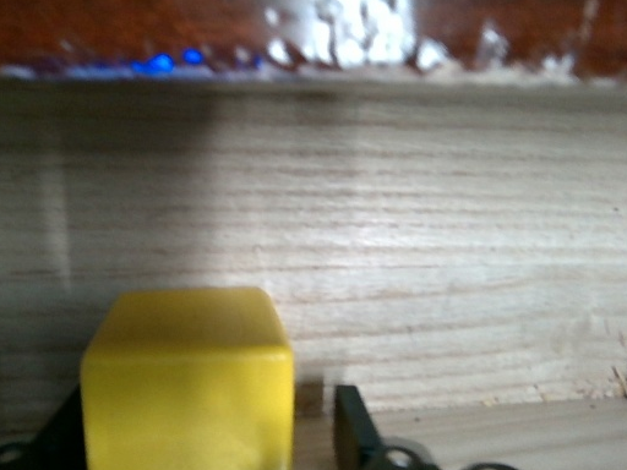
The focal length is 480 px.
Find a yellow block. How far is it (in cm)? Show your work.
Position in the image: (186, 378)
Edge pixels: (83, 405), (293, 405)
Apparent span = 293 - 83 = 210 px
Actual span ≈ 4.9 cm
Distance from the camera = focal length · actual span / apparent span = 480 · 4.9 / 210 = 11.2 cm
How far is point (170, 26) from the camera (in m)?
0.058
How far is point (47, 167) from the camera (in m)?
0.145
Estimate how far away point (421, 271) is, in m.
0.166
